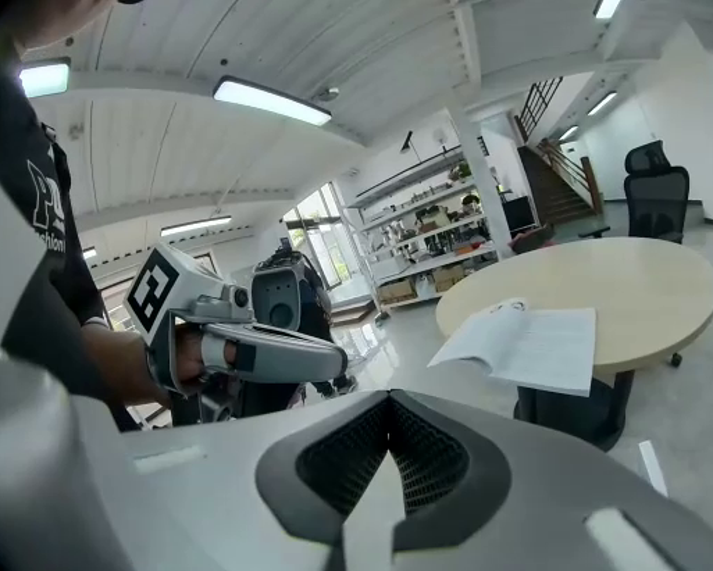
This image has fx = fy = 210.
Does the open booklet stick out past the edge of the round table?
Yes, it overhangs the edge.
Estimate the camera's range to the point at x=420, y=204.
2.74 meters.
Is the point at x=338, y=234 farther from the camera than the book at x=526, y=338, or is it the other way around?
The point at x=338, y=234.
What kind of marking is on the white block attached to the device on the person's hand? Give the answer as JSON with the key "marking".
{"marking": "black and white square fiducial marker"}
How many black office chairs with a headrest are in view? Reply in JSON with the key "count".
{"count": 1}
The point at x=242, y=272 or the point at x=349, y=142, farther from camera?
The point at x=242, y=272.
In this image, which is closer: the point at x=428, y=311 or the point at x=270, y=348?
The point at x=270, y=348.
